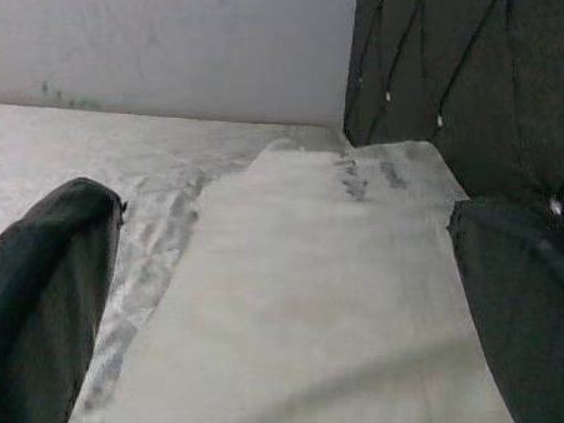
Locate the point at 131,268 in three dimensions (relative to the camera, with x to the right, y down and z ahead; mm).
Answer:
(-184, 69, 616)

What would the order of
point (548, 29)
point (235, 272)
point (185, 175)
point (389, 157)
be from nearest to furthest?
1. point (235, 272)
2. point (548, 29)
3. point (389, 157)
4. point (185, 175)

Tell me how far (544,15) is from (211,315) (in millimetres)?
394

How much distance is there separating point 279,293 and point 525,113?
312mm

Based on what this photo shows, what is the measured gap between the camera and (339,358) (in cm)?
25.2

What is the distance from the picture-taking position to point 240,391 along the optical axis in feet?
0.83

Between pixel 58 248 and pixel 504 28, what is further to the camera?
pixel 504 28

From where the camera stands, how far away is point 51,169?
899 mm

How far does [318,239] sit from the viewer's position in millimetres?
371

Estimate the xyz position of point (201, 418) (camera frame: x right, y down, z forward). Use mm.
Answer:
(-38, 98, 244)

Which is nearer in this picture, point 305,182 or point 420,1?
point 305,182

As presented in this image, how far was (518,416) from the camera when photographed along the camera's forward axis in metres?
0.09

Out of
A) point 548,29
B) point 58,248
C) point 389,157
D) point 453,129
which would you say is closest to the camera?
point 58,248

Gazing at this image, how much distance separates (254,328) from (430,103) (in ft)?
1.74

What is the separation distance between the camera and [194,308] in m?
0.29

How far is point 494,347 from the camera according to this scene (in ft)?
0.30

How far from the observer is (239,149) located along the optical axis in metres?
1.14

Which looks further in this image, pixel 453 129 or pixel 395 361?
pixel 453 129

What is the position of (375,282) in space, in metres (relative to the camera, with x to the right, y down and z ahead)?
(0.054, 0.041, 0.303)

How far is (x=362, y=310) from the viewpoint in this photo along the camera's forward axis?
28.0 cm

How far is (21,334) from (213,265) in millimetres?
266

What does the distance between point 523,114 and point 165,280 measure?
1.363 ft
